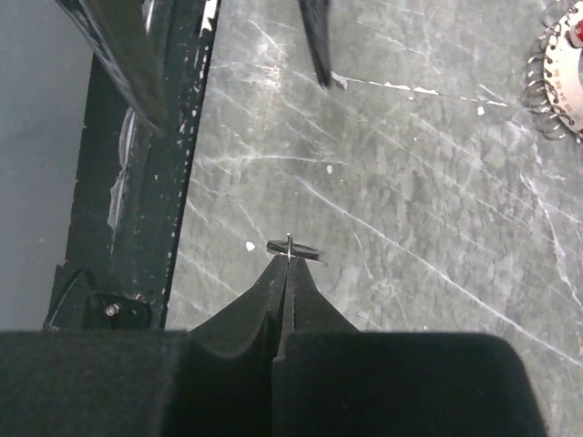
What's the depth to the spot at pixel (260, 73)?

About 0.375 m.

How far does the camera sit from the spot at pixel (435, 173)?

About 0.353 m.

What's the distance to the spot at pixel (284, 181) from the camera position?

About 0.377 m.

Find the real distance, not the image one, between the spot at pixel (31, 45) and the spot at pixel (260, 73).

About 0.244 m.

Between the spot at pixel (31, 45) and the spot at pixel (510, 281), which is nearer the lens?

The spot at pixel (510, 281).

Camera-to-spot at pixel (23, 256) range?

About 0.428 m.

